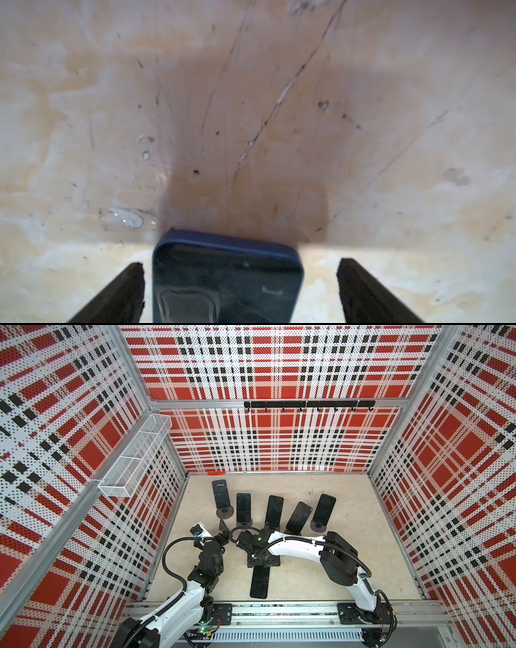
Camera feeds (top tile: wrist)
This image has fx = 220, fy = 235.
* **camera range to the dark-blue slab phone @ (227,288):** 111 mm
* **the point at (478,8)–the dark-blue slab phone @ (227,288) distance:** 145 mm
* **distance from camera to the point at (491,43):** 86 mm
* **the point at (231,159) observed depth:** 97 mm
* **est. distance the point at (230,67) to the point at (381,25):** 56 mm
